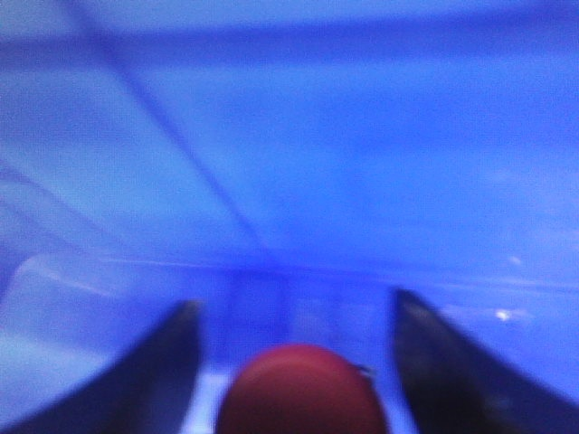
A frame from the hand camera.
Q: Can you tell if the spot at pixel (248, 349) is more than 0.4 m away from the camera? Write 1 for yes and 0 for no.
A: 0
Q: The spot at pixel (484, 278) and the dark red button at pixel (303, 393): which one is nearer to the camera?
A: The dark red button at pixel (303, 393)
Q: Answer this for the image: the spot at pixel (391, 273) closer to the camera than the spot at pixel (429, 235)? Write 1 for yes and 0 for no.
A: 0
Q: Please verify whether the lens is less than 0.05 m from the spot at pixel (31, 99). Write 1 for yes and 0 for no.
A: 0
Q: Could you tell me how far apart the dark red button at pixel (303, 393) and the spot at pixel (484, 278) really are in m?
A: ~0.095 m
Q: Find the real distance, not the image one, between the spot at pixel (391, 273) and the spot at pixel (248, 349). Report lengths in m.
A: ~0.065 m
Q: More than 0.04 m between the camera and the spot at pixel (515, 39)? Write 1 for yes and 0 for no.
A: 1
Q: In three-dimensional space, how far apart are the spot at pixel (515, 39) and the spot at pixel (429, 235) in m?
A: ~0.075 m
